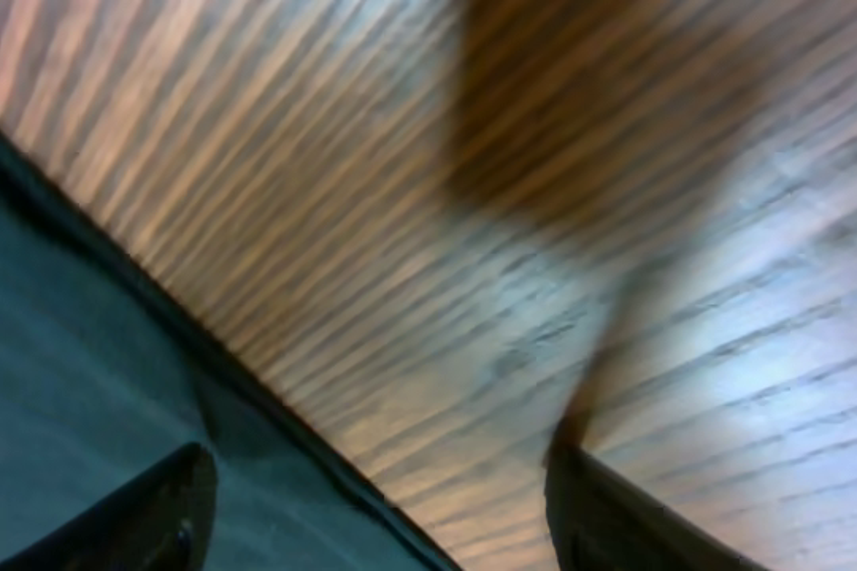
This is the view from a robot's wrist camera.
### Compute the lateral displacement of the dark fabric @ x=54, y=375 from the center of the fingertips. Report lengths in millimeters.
Estimate: 63 mm to the left.

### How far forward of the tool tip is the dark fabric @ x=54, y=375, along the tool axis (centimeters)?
Approx. 1.1 cm.

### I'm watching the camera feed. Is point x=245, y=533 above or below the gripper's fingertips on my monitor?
In the picture, point x=245, y=533 is below the gripper's fingertips.

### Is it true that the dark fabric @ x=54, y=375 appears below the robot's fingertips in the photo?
No.

